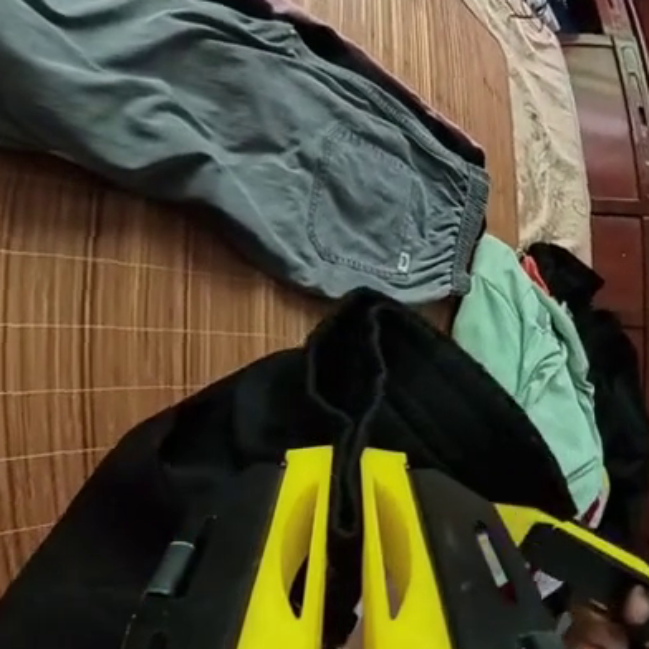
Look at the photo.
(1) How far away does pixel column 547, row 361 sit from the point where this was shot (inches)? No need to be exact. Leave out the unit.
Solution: 24
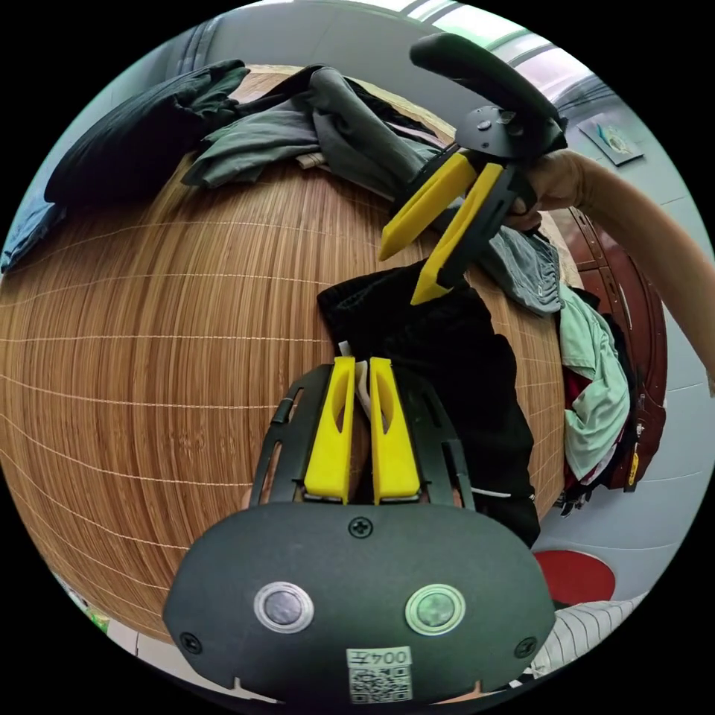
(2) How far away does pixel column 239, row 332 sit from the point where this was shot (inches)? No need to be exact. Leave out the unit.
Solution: 5
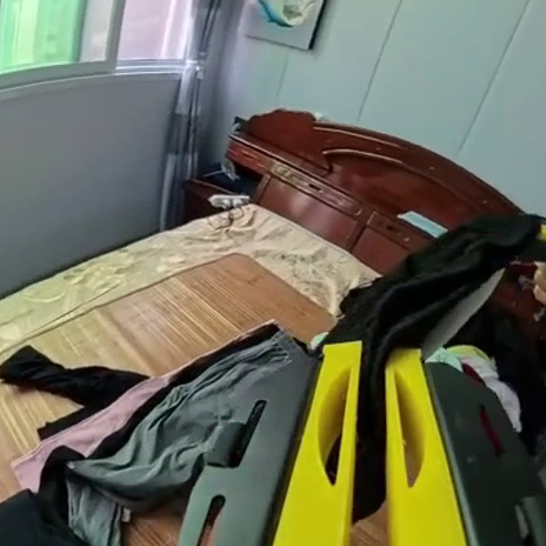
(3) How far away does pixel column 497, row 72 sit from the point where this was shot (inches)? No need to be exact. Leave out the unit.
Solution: 43
